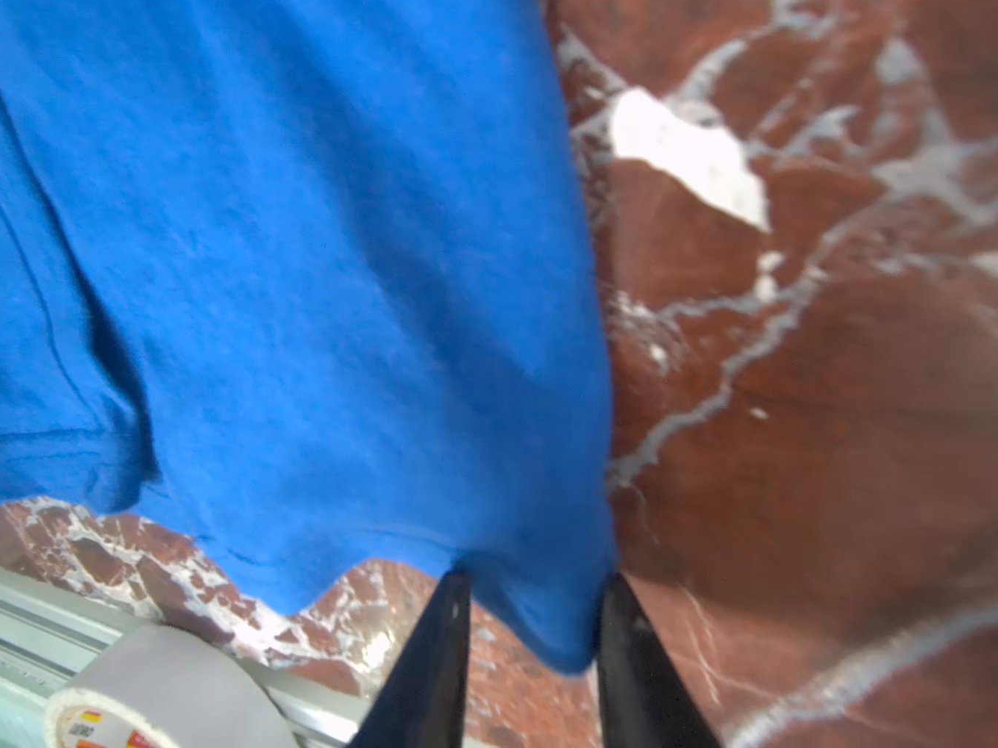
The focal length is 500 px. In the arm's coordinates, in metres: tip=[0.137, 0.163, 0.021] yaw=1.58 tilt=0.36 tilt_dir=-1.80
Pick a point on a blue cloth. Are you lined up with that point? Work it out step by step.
Blue cloth: at (218, 296)
Spot straight below the gripper: (522, 591)
Offset right in the image ≈ -0.065 m
Offset up in the image ≈ 0.048 m
Image right, in the arm's axes = (cos(yaw), sin(yaw)) = (cos(1.58), sin(1.58)) = (-0.009, 1.000)
Image up, in the arm's axes = (-sin(yaw), cos(yaw)) = (-1.000, -0.009)
Move = offset right · image right + offset up · image up = -0.065 · (-0.009, 1.000) + 0.048 · (-1.000, -0.009) = (-0.047, -0.065) m
New position = tip + move = (0.137, 0.163) + (-0.047, -0.065) = (0.090, 0.098) m
Length of the move = √((-0.047)² + (-0.065)²) = 0.080 m
Lined up (within 0.02 m)? 0.080 ≥ 0.02, so no
